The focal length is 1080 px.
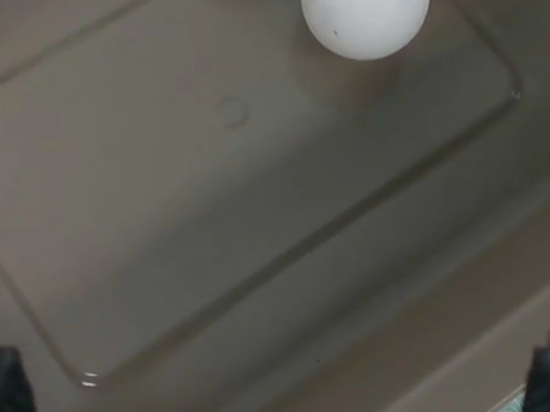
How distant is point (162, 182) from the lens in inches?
13.07

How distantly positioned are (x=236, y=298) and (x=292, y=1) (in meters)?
0.104

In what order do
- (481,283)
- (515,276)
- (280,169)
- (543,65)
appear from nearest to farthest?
(515,276)
(481,283)
(280,169)
(543,65)

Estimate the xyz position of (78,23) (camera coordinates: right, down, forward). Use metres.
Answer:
(-0.064, -0.059, 0.347)

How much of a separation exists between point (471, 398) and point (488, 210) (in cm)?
12.0

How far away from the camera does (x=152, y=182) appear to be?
0.332 m

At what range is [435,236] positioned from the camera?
33.6 cm

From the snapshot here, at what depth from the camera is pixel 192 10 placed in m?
0.353

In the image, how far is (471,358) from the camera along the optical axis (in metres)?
0.233

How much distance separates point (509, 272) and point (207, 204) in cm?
9.6

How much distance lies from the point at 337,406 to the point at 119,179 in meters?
0.108

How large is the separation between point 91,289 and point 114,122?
5.4 centimetres

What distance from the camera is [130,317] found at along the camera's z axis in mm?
317

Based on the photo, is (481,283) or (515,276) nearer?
(515,276)

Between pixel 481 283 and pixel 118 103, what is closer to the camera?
pixel 481 283

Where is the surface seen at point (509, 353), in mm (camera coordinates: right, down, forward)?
(50, 32, 235)

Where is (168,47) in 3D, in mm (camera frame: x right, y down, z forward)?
(-35, -52, 348)

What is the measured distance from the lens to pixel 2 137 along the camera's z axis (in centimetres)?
33.2

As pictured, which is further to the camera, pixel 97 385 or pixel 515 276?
pixel 97 385

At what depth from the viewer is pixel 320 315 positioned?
32.4 centimetres

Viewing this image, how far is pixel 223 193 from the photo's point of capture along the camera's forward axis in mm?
333

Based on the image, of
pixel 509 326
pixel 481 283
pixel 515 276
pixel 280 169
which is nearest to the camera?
pixel 509 326

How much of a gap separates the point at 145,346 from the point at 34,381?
0.033 metres
